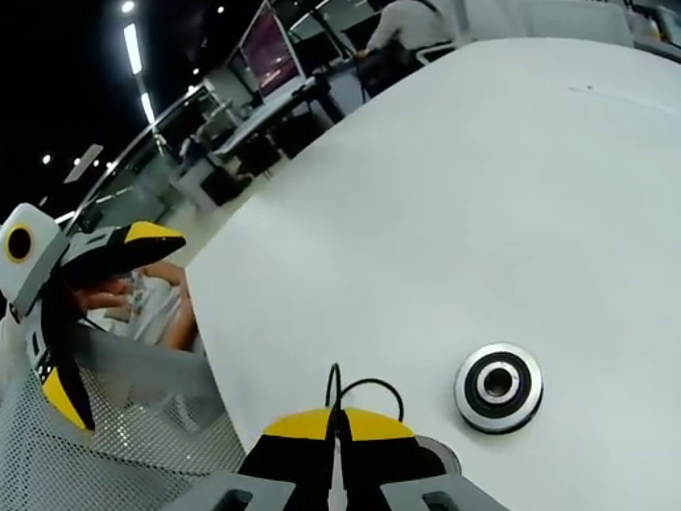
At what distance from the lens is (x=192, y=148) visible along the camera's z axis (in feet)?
9.661

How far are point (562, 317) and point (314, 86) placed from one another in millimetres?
627

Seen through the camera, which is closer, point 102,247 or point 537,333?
point 537,333

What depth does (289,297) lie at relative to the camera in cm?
24.6

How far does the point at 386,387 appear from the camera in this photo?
0.146 meters

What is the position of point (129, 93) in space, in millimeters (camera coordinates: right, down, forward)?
(-3002, -2398, 2646)

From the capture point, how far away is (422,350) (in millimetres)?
151

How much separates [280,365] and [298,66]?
0.579 m

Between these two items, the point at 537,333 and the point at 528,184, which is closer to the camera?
the point at 537,333

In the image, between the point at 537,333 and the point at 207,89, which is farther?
the point at 207,89

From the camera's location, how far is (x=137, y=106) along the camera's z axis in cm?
311.4

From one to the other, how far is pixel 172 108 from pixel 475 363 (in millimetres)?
5530

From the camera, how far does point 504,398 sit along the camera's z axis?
93mm

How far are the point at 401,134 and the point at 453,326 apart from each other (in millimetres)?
311

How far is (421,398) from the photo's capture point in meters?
0.132

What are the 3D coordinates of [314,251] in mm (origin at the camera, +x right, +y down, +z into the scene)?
(-25, -4, 275)

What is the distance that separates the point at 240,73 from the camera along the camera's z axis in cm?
410.5
